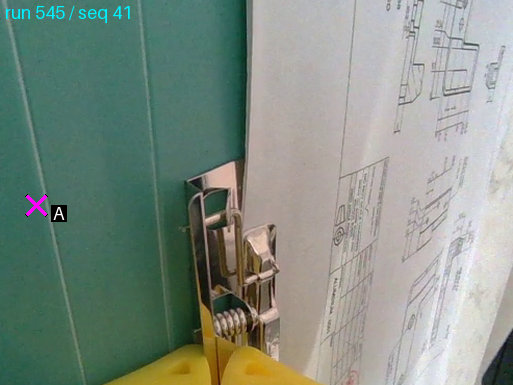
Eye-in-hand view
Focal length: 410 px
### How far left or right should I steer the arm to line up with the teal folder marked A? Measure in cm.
Just about 2.5 centimetres left.

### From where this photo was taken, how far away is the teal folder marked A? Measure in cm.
Depth: 5.7 centimetres.

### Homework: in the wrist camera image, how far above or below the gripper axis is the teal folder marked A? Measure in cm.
Estimate: 4.9 centimetres up.

